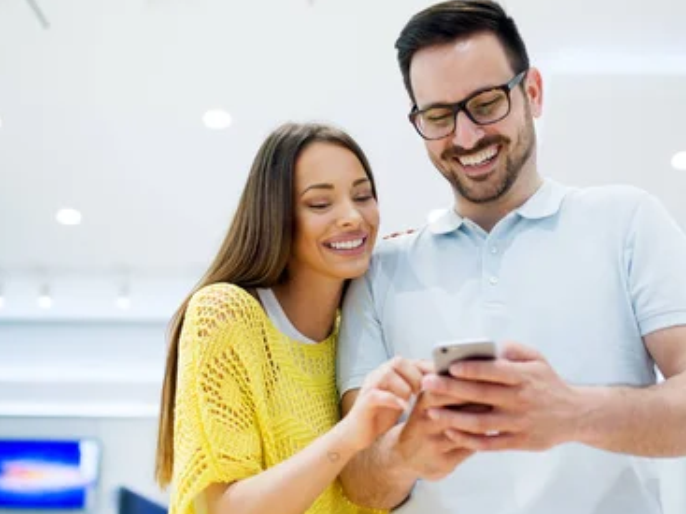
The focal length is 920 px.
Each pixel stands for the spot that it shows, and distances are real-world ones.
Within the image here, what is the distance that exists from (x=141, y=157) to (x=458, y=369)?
491cm

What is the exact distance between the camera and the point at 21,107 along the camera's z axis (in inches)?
206

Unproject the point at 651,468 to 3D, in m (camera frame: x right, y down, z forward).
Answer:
(0.48, 0.33, 1.39)

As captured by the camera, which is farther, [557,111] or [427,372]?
[557,111]

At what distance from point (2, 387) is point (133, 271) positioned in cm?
242

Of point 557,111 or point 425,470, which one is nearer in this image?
point 425,470

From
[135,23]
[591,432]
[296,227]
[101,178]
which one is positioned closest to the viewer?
[591,432]

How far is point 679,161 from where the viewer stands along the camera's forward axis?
552cm

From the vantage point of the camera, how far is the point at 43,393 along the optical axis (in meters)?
9.32

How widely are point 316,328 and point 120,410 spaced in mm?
7942

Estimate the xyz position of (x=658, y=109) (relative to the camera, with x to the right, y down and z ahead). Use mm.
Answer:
(1704, -796, 4955)

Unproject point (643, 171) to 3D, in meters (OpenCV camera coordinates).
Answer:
(1.87, -0.53, 5.69)

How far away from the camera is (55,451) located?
9.03 meters

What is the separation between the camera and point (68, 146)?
18.6 ft

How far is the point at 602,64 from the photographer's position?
4774 mm

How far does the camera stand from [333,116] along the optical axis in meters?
5.37

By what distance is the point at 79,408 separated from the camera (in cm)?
923

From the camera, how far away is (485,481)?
4.47ft

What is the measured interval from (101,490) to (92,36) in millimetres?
5603

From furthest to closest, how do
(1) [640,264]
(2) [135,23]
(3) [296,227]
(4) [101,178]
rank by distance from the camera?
(4) [101,178] → (2) [135,23] → (3) [296,227] → (1) [640,264]

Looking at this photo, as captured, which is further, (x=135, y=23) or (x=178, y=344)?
(x=135, y=23)

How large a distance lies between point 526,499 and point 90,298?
790 centimetres

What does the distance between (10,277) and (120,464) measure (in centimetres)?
219
